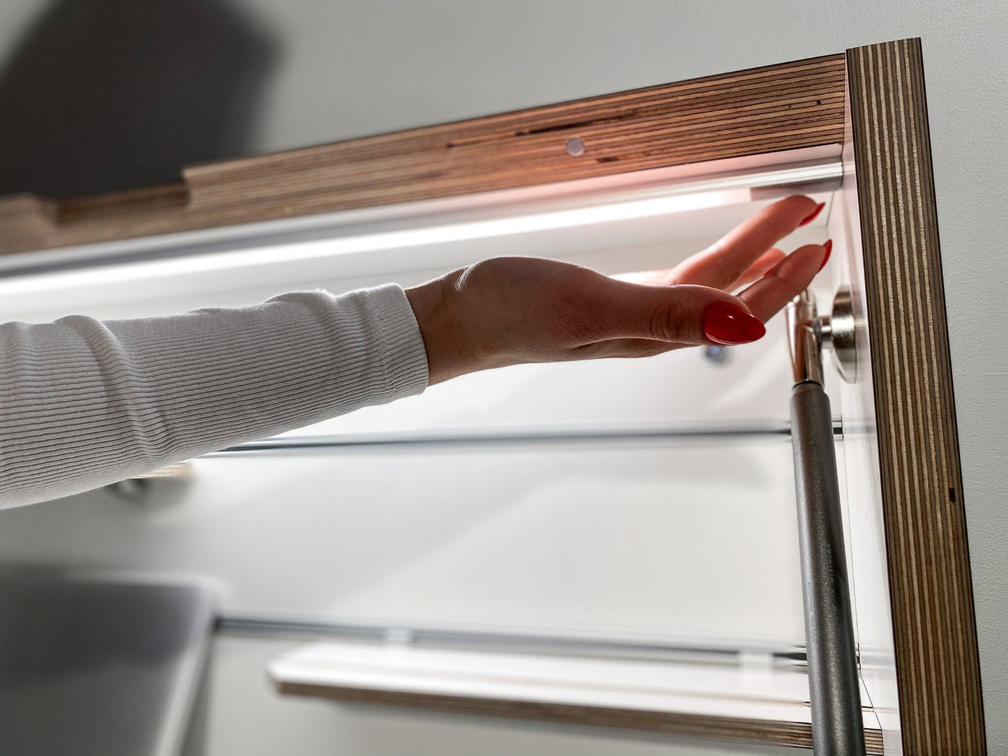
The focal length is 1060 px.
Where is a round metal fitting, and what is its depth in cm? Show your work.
Position in the image: (842, 334)
Edge pixels: (838, 289), (847, 382)
Size in pixels = √((847 - 838)² + (382 - 289)²) = 93 px
Real size ≈ 4.8 cm
Depth = focal length · real size / size in pixels = 1060 · 4.8 / 93 = 54.7 cm
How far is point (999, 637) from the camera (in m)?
0.490
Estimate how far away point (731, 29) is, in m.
0.547
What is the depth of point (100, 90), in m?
0.714
